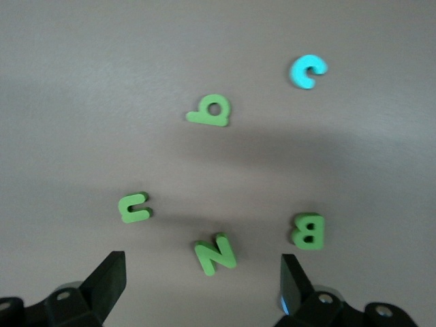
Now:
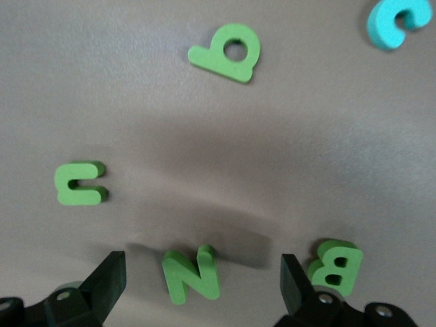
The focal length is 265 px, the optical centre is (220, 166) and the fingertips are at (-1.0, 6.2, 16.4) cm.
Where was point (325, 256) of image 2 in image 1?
[300, 224]
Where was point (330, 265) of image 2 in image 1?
[304, 230]
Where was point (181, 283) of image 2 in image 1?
[209, 260]
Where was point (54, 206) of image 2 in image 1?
[120, 225]
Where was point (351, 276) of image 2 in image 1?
[319, 235]
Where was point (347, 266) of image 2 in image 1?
[315, 229]
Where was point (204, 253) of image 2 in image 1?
[220, 237]
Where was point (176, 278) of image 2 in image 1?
[205, 257]
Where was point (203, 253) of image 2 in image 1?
[220, 237]
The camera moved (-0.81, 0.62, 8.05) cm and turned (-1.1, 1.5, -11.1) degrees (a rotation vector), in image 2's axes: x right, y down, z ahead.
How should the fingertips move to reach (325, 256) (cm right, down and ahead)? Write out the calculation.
Match in image 1: (300, 224)
Lens distortion: small
Corrected for the turn = (300, 224) rotated by (1.1, -1.5, 11.1) degrees = (280, 232)
Disparity in x = 280 - 325 = -45 px
Pixels from centre = 280 - 220 = 60 px
Depth = (focal length * move right - pixels from centre * move ahead) / disparity = (265 * (-0.81) - 60 * 8.05) / (-45) = (-214.65 - 483) / (-45) = -697.65 / (-45) = 15.5 cm
Right of the camera = (x - centre x) * depth / focal length = (325 - 220) * 15.5 / 265 = 6.1 cm
Down from the camera = (y - centre y) * depth / focal length = (256 - 166) * 15.5 / 265 = 5.3 cm
Offset = (right, down, depth) - fingertips = (6.1, 5.3, 15.5) - (-1.0, 6.2, 16.4) = (7.1, -0.9, -0.9) cm
Between the fingers? no
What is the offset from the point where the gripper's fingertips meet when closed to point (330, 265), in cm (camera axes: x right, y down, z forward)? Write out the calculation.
Match in image 1: (304, 230)
Lens distortion: small
Corrected for the turn = (304, 230) rotated by (1.1, -1.5, 11.1) degrees = (283, 238)
Disparity in x = 283 - 330 = -47 px
Pixels from centre = 283 - 220 = 63 px
Depth = (focal length * move right - pixels from centre * move ahead) / disparity = (265 * (-0.81) - 63 * 8.05) / (-47) = (-214.65 - 507.15) / (-47) = -721.8 / (-47) = 15.4 cm
Right of the camera = (x - centre x) * depth / focal length = (330 - 220) * 15.4 / 265 = 6.4 cm
Down from the camera = (y - centre y) * depth / focal length = (265 - 166) * 15.4 / 265 = 5.8 cm
Offset = (right, down, depth) - fingertips = (6.4, 5.8, 15.4) - (-1.0, 6.2, 16.4) = (7.4, -0.4, -1.0) cm
Between the fingers? no
